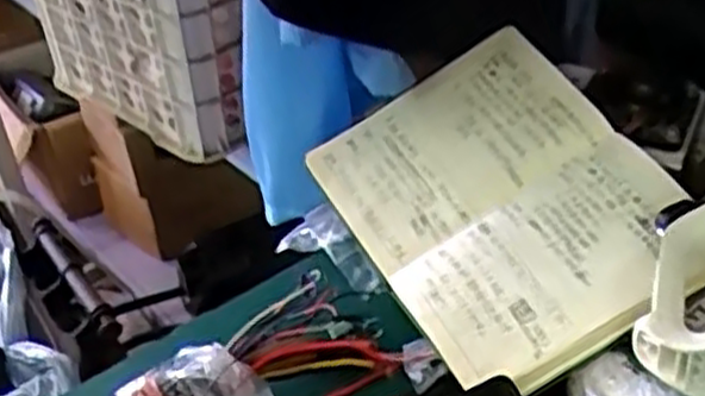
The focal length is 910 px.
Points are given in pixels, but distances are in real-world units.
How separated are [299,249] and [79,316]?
1.827 feet

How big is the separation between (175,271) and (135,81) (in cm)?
78.7

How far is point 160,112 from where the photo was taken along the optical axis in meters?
1.146

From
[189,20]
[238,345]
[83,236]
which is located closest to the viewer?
[238,345]

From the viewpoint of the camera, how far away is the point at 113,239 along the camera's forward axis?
1.904 metres

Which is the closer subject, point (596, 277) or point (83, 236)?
point (596, 277)

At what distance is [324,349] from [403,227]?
0.378ft

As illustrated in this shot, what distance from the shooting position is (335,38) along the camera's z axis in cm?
70.0

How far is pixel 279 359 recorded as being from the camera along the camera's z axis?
0.654 metres

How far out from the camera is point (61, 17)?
3.790ft

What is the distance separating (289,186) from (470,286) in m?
0.264

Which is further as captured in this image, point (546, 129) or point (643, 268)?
point (546, 129)

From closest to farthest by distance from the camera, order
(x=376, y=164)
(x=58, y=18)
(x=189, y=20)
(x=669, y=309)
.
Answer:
(x=669, y=309) → (x=376, y=164) → (x=189, y=20) → (x=58, y=18)

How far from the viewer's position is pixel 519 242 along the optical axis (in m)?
0.651

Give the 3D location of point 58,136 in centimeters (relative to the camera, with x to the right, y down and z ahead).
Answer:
(-61.1, -12.8, 191.0)

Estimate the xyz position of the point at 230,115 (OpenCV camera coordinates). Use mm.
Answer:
(-149, -100, 1123)

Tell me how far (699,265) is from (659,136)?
145 mm

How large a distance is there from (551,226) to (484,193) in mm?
72

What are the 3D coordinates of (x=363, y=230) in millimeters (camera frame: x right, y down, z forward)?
(9, 26, 722)

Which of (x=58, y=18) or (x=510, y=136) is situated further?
(x=58, y=18)

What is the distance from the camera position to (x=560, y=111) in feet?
2.335

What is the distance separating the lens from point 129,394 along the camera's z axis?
61.6 cm

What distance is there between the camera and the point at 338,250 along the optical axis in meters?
0.764
